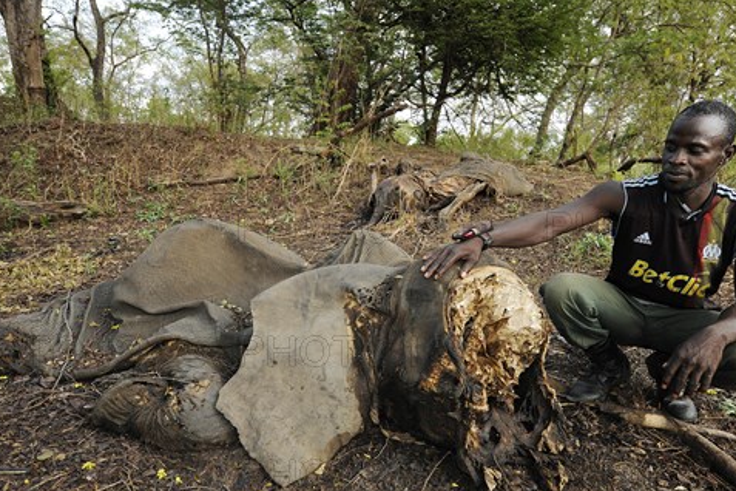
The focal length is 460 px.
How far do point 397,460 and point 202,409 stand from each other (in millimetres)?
854

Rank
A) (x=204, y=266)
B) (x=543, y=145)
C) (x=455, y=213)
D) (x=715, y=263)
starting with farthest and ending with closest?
1. (x=543, y=145)
2. (x=455, y=213)
3. (x=204, y=266)
4. (x=715, y=263)

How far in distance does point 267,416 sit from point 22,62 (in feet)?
28.5

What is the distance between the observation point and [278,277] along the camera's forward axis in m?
2.83

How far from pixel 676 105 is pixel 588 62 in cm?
184

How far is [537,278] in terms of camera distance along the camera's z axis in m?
3.96

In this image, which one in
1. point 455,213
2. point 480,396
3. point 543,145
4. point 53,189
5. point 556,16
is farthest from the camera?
point 543,145

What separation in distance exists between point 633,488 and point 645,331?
30.9 inches

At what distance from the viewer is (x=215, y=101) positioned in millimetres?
8065

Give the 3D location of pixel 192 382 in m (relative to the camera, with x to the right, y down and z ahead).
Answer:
(-0.79, 0.62, 2.07)

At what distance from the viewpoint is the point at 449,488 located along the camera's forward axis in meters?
1.72

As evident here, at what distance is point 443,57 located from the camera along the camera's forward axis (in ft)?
29.1

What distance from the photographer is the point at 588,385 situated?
224cm

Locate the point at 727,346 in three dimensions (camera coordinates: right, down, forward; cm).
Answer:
(152, 43, 185)

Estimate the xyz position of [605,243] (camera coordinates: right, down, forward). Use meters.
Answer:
(2.37, -0.02, 4.47)

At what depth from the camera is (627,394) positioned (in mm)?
2247

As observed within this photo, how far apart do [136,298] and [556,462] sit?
229 cm

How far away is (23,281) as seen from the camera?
3763mm

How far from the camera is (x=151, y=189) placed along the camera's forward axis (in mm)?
6679

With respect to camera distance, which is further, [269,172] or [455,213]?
[269,172]

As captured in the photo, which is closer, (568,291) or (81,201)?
(568,291)

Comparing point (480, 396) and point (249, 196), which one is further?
point (249, 196)

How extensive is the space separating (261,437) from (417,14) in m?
7.97
